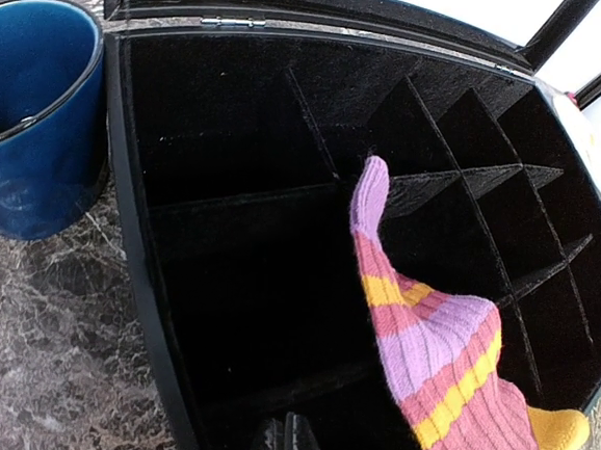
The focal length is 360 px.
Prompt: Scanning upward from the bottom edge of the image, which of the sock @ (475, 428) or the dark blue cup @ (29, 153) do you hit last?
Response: the dark blue cup

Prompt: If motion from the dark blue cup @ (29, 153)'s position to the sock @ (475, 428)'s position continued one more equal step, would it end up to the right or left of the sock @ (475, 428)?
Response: right

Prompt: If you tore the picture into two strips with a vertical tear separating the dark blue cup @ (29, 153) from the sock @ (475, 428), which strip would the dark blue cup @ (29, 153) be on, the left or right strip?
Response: left

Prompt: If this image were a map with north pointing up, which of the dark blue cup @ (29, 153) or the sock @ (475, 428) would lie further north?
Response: the dark blue cup

